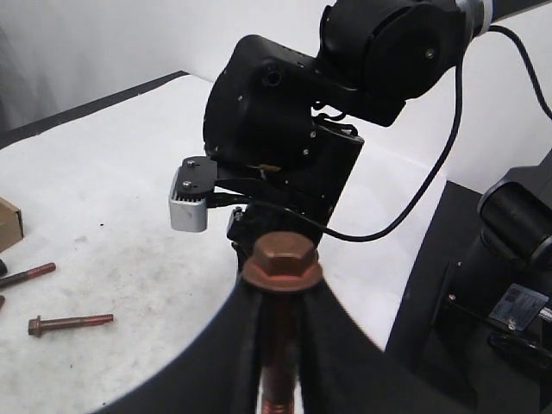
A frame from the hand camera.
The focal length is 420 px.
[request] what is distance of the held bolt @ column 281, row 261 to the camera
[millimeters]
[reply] 101
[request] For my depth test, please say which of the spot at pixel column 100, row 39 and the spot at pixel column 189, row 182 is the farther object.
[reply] spot at pixel column 100, row 39
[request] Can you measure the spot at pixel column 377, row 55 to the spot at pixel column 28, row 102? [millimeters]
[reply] 1402
